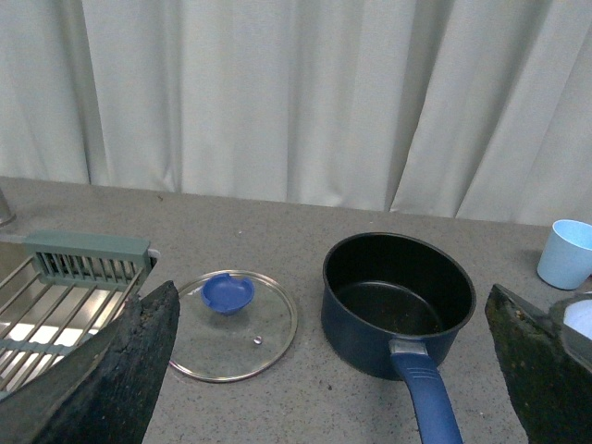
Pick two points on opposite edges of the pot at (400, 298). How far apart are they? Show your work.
True size ~ 13.7 cm
Edge pixels: (324, 330), (451, 342)
Apparent size = sqrt((451 - 324)**2 + (342 - 330)**2) = 128 px
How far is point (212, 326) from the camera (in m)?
0.452
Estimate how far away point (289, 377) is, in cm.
39.9
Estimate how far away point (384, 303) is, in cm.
49.3
